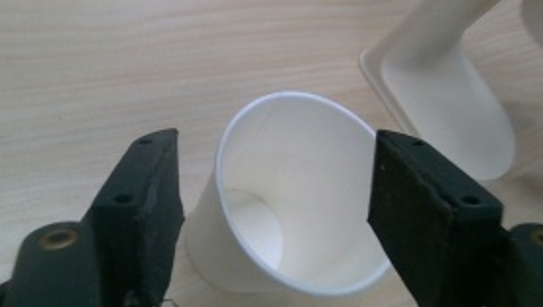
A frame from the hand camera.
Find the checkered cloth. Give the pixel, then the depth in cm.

no checkered cloth in this image

How far away from the viewer does the spot at pixel <248, 166> sit, in cm?

roughly 22.0 cm

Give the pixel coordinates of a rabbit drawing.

not in this picture

At which pixel can you see the cup, and how far away, in cm?

<294, 195>, 22.7 cm

